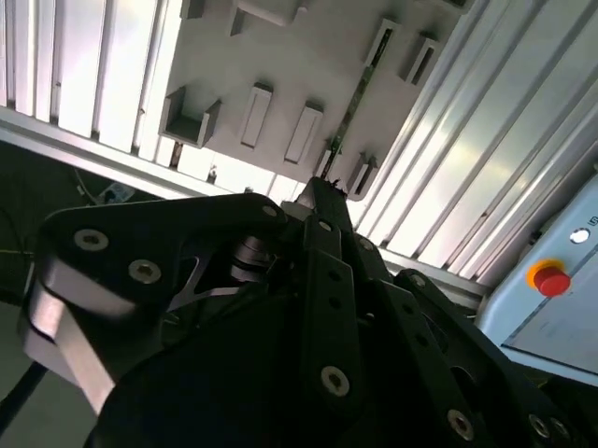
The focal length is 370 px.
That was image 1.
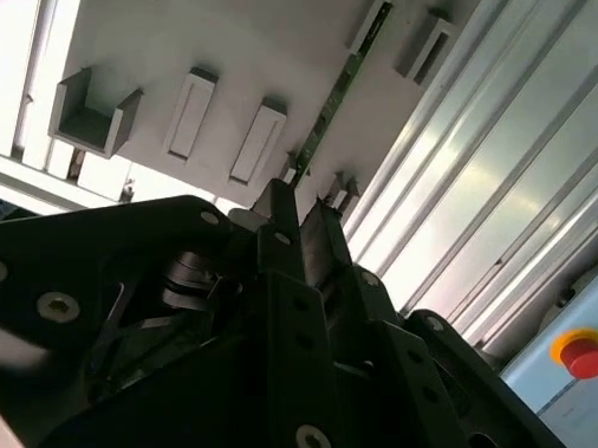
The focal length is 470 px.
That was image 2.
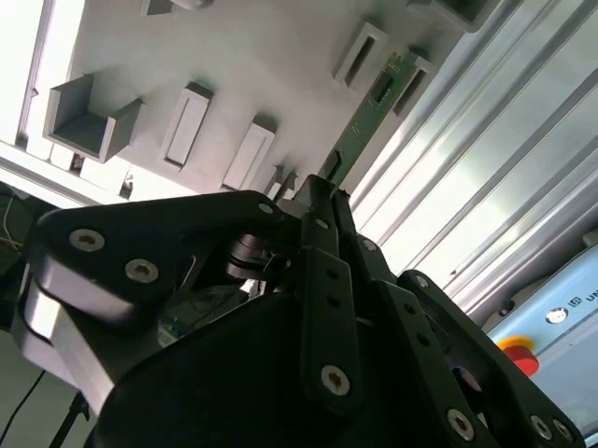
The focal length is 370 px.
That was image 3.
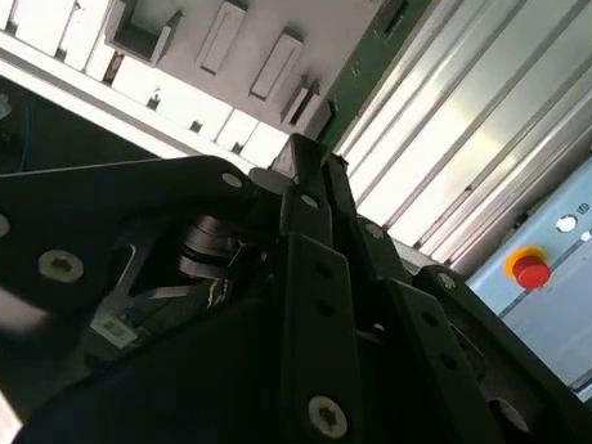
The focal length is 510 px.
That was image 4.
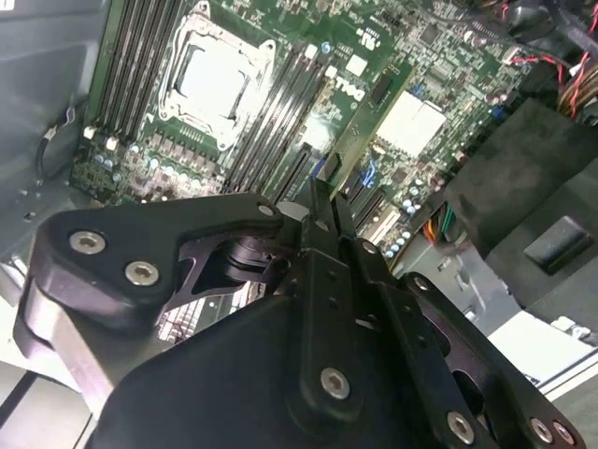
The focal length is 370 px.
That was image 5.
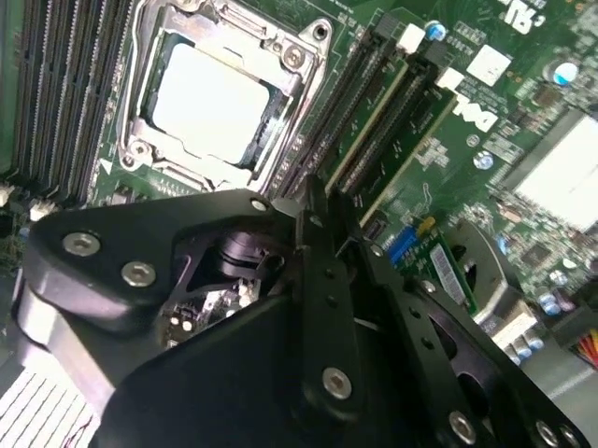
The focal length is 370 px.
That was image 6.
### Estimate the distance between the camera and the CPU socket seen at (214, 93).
6.1 inches

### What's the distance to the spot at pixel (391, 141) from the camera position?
6.3 inches

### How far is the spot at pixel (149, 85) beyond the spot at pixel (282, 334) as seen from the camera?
3.2 inches

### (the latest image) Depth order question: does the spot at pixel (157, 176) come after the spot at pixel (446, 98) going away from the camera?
Yes

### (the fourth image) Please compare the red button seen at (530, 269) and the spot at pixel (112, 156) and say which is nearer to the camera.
The red button seen at (530, 269)

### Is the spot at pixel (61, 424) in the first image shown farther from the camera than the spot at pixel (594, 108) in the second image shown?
Yes

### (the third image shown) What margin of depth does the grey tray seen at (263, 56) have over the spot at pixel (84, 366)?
6.5 inches

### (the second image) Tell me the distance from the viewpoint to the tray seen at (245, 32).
10.9 inches

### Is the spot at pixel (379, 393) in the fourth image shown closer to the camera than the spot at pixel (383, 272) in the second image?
Yes

